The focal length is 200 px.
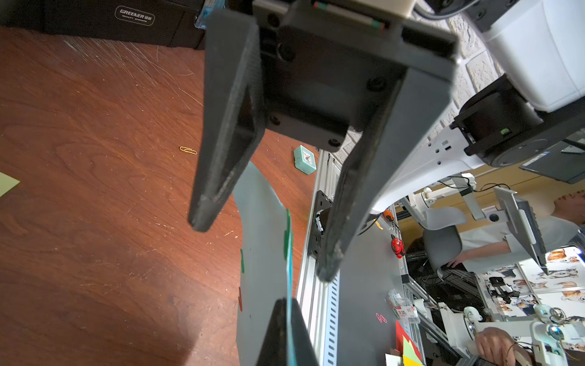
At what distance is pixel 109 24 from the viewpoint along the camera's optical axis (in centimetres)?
30.5

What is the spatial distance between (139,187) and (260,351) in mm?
290

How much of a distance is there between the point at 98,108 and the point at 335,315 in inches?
21.02

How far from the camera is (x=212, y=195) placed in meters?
0.087

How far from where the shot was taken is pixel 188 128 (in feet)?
1.214

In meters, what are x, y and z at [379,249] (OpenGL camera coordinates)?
(0.318, -0.200, -0.718)

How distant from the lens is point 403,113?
0.260 ft

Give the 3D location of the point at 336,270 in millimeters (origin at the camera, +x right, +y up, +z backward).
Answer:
(24, -37, -101)

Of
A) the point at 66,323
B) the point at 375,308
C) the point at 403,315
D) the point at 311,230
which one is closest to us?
the point at 66,323

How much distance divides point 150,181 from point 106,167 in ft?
0.165

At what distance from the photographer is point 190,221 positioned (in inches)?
3.41

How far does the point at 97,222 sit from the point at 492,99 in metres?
0.517

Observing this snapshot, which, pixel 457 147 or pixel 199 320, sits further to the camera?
pixel 457 147

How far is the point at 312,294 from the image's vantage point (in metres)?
0.420

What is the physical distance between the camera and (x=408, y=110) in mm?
79

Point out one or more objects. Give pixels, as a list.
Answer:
- green paperclip (288, 235)

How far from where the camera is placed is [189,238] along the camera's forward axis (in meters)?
0.298

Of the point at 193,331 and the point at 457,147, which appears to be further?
the point at 457,147
